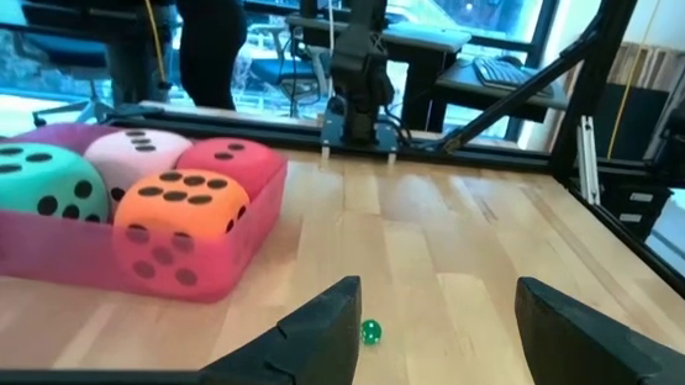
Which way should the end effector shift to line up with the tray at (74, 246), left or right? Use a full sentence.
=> To reach the tray at (74, 246), the hand has to go left.
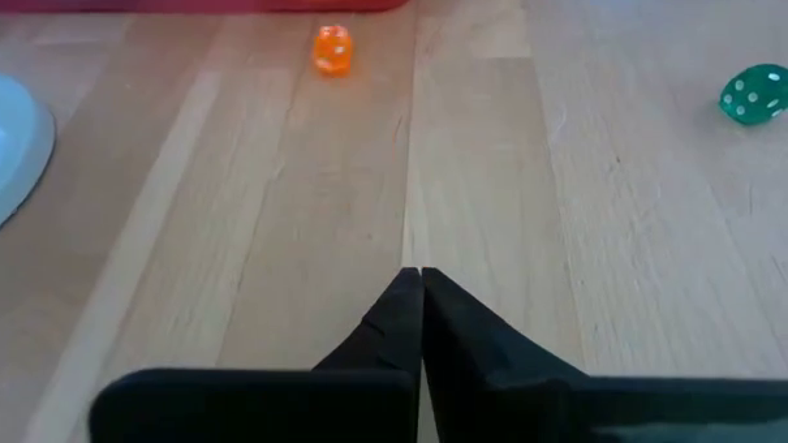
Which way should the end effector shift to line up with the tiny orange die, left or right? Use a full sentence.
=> To reach the tiny orange die, the hand has to go left.
